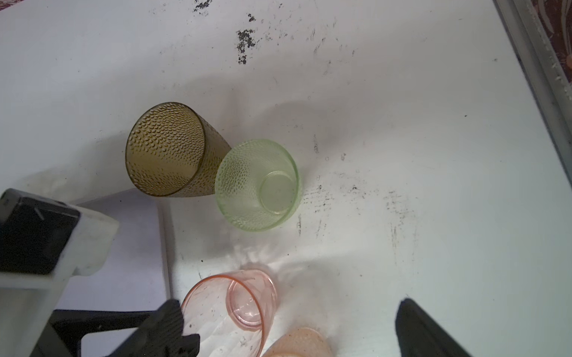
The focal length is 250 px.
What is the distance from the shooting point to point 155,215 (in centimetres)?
31.4

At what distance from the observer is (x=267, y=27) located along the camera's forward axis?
12.53 inches

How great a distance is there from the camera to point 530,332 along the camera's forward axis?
0.22 metres

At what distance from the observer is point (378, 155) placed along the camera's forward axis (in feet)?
0.88

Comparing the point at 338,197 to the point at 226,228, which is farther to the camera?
the point at 226,228

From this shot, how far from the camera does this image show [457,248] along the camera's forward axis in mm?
240

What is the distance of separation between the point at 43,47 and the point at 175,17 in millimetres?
238

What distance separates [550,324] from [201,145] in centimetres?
36.8

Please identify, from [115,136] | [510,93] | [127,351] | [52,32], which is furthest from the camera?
[52,32]

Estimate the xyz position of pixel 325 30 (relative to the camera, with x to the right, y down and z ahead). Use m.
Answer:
(0.048, -0.170, 0.300)

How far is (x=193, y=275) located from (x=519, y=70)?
0.40 metres

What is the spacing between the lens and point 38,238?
4.68 inches

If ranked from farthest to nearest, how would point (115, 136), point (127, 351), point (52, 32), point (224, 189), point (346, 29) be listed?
point (52, 32) > point (115, 136) > point (346, 29) > point (224, 189) > point (127, 351)

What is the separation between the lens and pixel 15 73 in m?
0.41

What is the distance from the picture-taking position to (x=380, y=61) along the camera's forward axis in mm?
280

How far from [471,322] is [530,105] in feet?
0.67

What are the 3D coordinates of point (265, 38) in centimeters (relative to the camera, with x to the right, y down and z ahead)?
(-2.7, -16.8, 31.7)

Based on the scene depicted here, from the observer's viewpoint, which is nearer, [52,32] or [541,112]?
[541,112]

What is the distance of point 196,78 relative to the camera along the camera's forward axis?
331mm

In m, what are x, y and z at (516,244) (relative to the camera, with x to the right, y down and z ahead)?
(0.211, 0.056, 0.230)

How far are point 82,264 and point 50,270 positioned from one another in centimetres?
1.2

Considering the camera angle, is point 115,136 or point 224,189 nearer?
point 224,189

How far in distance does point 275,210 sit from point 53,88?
1.289 ft
